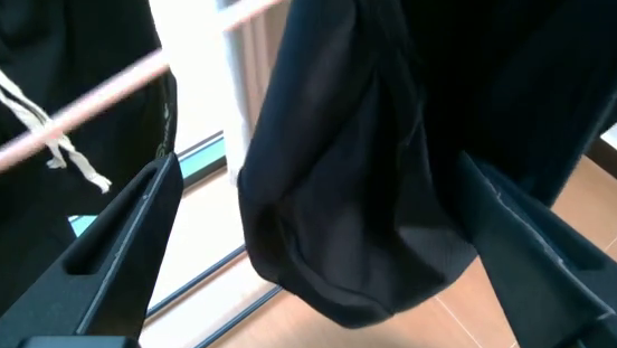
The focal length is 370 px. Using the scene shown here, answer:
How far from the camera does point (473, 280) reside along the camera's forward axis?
1.11m

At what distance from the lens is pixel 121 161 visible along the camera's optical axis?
1.402 feet

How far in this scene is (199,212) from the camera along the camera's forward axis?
1186 millimetres

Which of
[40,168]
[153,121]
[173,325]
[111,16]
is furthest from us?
[173,325]

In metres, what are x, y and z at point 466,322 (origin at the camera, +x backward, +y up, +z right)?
(-1.043, -0.424, 0.450)

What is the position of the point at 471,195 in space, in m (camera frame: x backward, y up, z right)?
(-0.146, -0.008, 0.064)

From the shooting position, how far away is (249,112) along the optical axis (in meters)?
0.75

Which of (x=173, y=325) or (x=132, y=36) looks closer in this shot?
(x=132, y=36)

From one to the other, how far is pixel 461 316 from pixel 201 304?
0.75 m

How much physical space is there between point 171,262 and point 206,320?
209 mm

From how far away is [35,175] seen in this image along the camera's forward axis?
284mm

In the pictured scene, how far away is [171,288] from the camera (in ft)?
3.45

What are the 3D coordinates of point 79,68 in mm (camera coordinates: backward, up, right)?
(-355, 106, -231)

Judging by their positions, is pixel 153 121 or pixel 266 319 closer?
pixel 153 121

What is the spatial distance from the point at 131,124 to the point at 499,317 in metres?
1.09

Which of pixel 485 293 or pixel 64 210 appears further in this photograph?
pixel 485 293

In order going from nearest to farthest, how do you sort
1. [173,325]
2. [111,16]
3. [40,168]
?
[40,168] → [111,16] → [173,325]

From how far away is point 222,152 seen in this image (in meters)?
1.24

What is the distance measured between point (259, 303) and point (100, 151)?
772 millimetres

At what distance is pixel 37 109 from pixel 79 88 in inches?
4.84

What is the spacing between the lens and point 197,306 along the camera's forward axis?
1.03m

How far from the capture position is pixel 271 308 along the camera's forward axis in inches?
41.02

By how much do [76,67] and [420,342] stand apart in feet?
3.38
